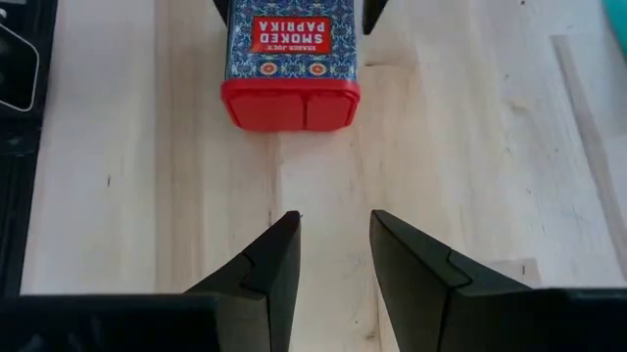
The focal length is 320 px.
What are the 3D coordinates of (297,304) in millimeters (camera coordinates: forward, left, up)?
(165, 8, -67)

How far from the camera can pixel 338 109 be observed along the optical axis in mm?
157

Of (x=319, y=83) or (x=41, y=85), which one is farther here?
(x=41, y=85)

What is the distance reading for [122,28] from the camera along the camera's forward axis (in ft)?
0.67

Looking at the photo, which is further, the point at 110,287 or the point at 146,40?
the point at 146,40

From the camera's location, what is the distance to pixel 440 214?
176 mm

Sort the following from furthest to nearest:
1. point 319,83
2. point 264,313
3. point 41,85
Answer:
point 41,85
point 319,83
point 264,313

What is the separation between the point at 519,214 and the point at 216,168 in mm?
172

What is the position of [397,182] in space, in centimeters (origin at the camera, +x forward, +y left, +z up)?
(18.1, -4.8, -0.4)

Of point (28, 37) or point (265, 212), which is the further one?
point (28, 37)

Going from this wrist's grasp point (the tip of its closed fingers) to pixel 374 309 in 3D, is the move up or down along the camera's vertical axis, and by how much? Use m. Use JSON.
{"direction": "down", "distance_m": 0.051}

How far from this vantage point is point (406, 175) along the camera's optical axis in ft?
0.59

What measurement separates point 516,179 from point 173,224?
194mm

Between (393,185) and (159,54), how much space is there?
165 millimetres

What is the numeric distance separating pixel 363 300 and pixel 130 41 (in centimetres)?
21.0

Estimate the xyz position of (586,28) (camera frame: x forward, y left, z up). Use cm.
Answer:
(20.4, -17.7, 9.4)

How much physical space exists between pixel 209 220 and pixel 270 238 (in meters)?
0.10

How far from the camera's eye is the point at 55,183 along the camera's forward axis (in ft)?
0.59

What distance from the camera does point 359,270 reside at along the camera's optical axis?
0.555 ft

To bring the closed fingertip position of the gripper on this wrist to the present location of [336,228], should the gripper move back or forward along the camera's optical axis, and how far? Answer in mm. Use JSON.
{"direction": "forward", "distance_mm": 65}

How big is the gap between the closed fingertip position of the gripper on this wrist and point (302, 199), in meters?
0.07

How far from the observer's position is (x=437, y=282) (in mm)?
63

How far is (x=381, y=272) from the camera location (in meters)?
0.09

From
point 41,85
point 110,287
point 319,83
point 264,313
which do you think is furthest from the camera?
point 41,85

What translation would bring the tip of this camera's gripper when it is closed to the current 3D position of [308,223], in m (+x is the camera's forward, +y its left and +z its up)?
(0.066, 0.013, -0.008)

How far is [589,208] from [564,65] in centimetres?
9.1

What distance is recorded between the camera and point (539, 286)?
0.17 m
